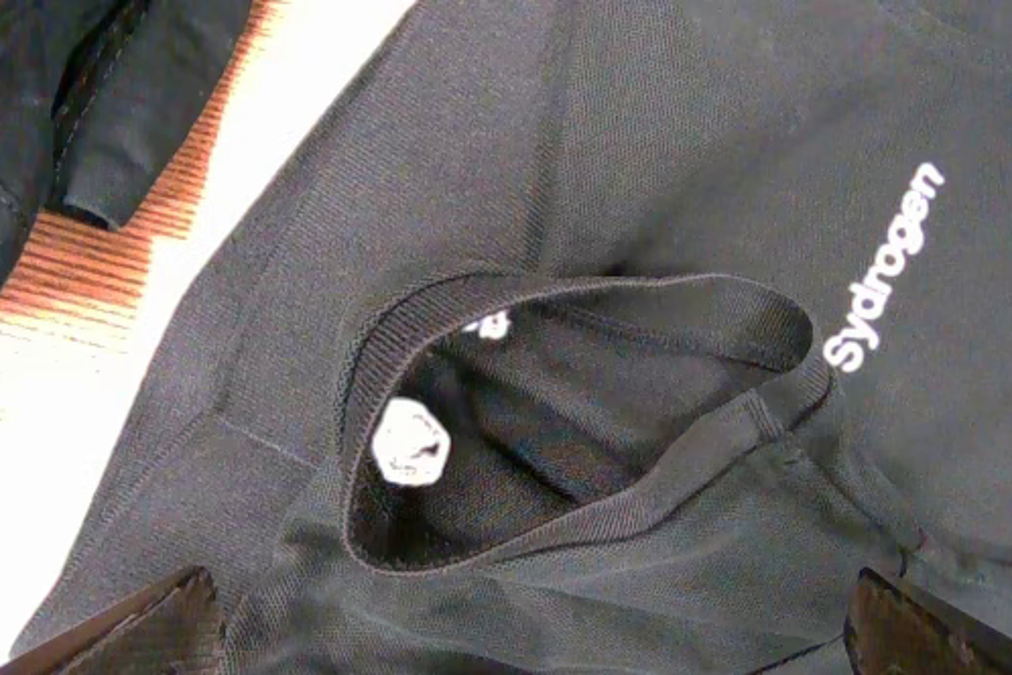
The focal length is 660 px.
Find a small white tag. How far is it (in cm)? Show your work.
Pixel: (413, 440)
Edge pixels: (393, 485), (427, 409)
Span in the image = sqrt((427 - 393)**2 + (485 - 409)**2) = 83 px
True span ~ 1.7 cm
Depth = focal length * true span / span in the image = 660 * 1.7 / 83 = 13.5 cm
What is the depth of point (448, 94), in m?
0.152
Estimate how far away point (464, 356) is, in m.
0.149
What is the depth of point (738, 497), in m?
0.170
